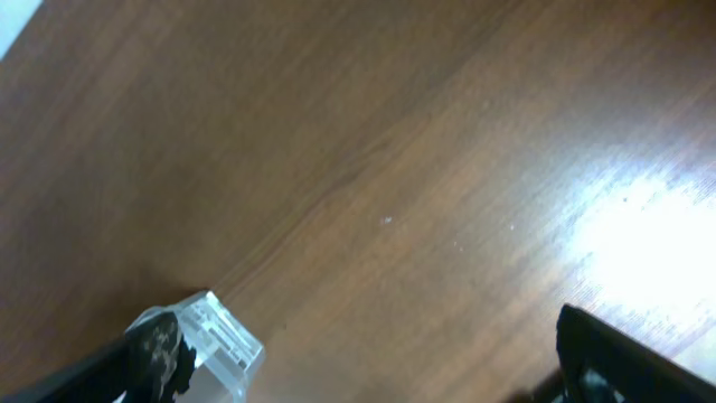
(1) Is the spot at [574, 149] nearer than 20 cm to the camera or not? Return a boolean.
Solution: false
(2) What's nearer the camera in this picture, the spot at [547, 266] or the spot at [173, 367]? Tell me briefly.
Solution: the spot at [173, 367]
(3) Estimate the camera's range to the spot at [47, 340]. (in cm) Round it. Tell me briefly.
Solution: Close to 47 cm.
(4) how far is the spot at [345, 335] from the spot at [547, 266] in real life
(in cm) Round it. Tell me briefly.
Solution: Straight line: 24 cm.
(5) If I'm looking through this camera, how far away is the spot at [85, 243] in cm? Round it. Tell me briefly.
Solution: The depth is 46 cm.
